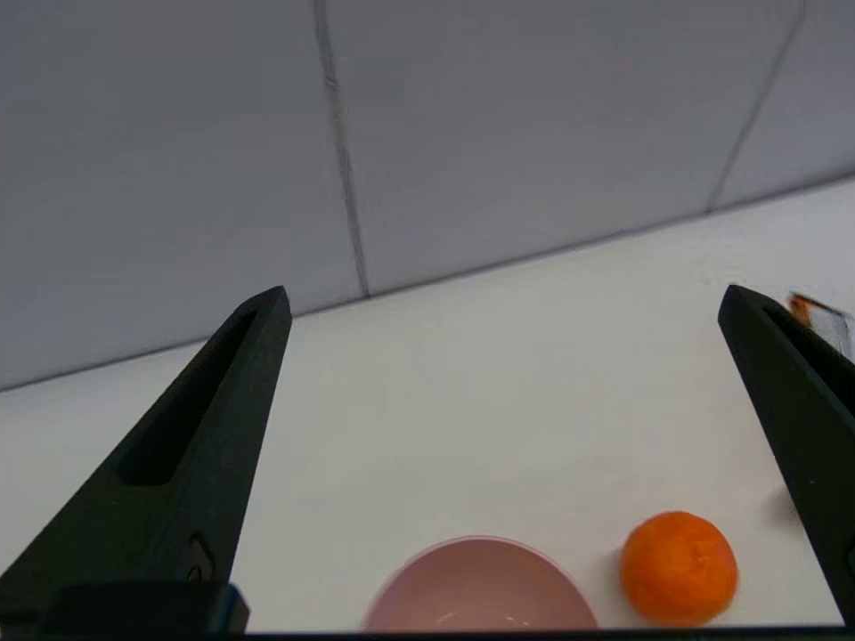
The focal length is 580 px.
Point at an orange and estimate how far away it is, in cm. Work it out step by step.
Pixel: (678, 567)
Endpoints: (619, 568), (737, 568)
Apparent size = 737 − 619 = 118 px
Real size ≈ 7.7 cm
Distance from the camera = focal length × real size / apparent size = 580 × 7.7 / 118 = 37.8 cm
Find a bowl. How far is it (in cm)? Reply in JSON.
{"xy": [480, 588], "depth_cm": 38.8}
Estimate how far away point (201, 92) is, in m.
0.352
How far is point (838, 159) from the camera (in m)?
0.652
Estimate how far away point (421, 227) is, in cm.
51.3
